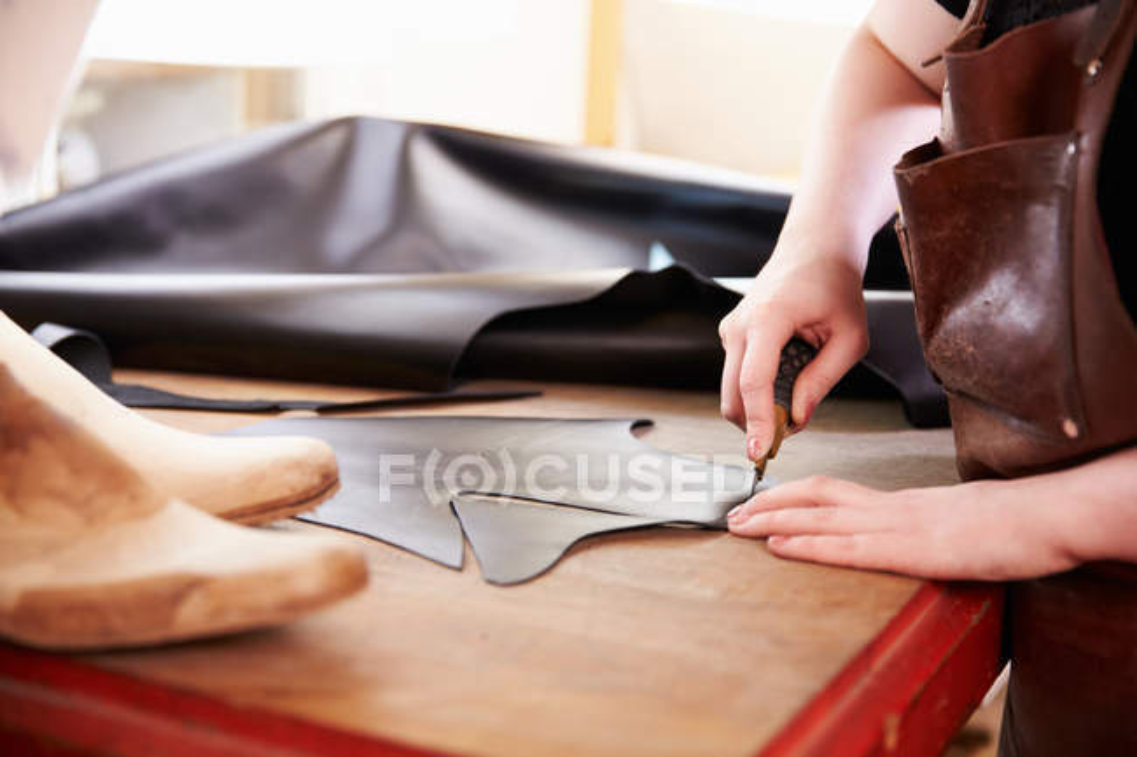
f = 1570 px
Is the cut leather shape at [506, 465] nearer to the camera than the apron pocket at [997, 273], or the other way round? The apron pocket.
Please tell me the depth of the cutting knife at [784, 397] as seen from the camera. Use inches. 34 in.
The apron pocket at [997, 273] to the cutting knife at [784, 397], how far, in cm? 16 cm.
